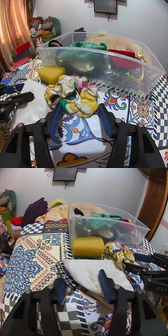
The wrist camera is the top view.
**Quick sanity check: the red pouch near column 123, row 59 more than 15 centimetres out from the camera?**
No.

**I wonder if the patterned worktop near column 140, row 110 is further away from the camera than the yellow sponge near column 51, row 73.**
No.

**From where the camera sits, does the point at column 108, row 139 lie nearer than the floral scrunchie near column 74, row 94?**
Yes.

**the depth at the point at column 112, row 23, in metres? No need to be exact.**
1.05 metres.

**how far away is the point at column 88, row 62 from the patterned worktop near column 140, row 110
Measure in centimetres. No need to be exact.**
13 centimetres.

